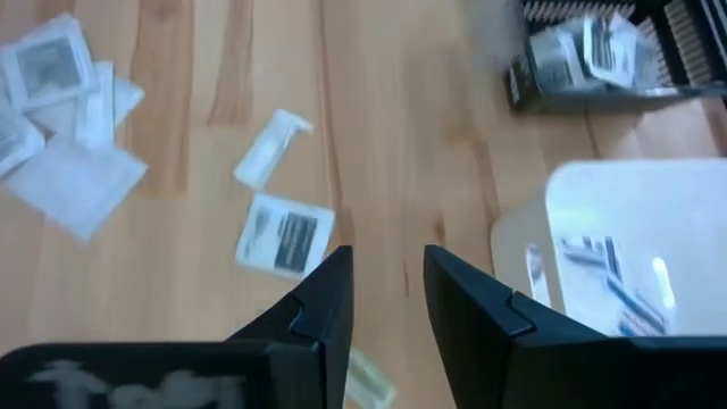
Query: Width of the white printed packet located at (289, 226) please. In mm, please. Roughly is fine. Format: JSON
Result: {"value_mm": 55}
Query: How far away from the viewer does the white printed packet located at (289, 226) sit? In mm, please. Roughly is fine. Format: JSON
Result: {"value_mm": 248}
